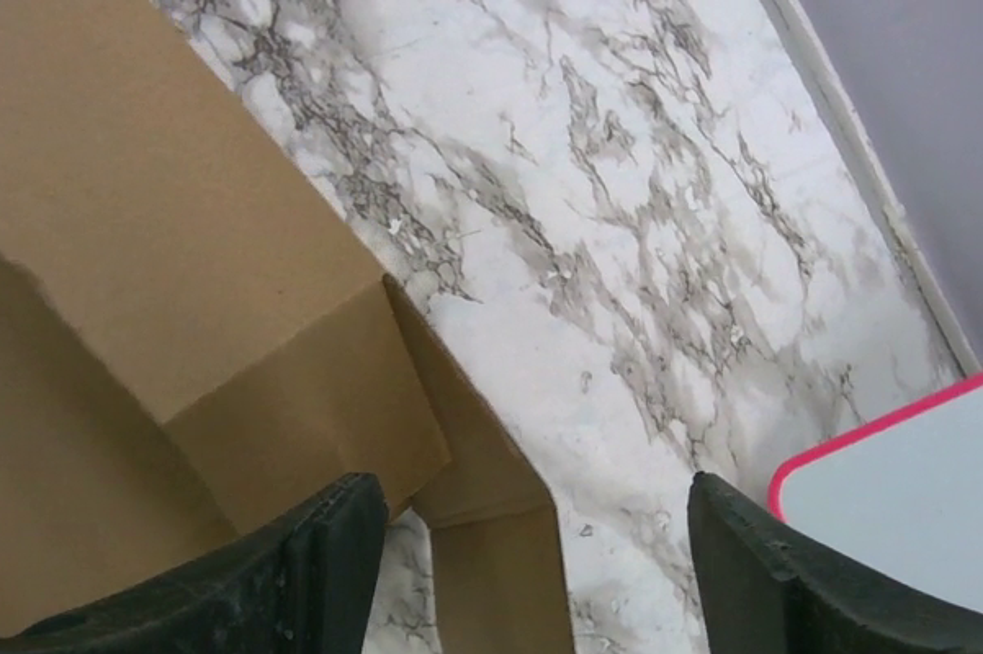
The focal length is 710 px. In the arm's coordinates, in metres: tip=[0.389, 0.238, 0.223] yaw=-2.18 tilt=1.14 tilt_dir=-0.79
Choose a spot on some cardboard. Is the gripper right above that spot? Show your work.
Cardboard: at (152, 352)
Spot straight below the gripper: (460, 509)
Error right in the image: about -0.076 m
Error up in the image: about 0.025 m
Image right, in the arm's axes = (cos(yaw), sin(yaw)) = (cos(-2.18), sin(-2.18)) = (-0.572, -0.820)
Image up, in the arm's axes = (-sin(yaw), cos(yaw)) = (0.820, -0.572)
Move = error right * image right + error up * image up = -0.076 * (-0.572, -0.820) + 0.025 * (0.820, -0.572) = (0.064, 0.048) m
New position = tip + move = (0.389, 0.238) + (0.064, 0.048) = (0.453, 0.286) m
Length of the move = sqrt(0.064^2 + 0.048^2) = 0.080 m
Lined up (within 0.02 m)? 0.080 >= 0.02, so no
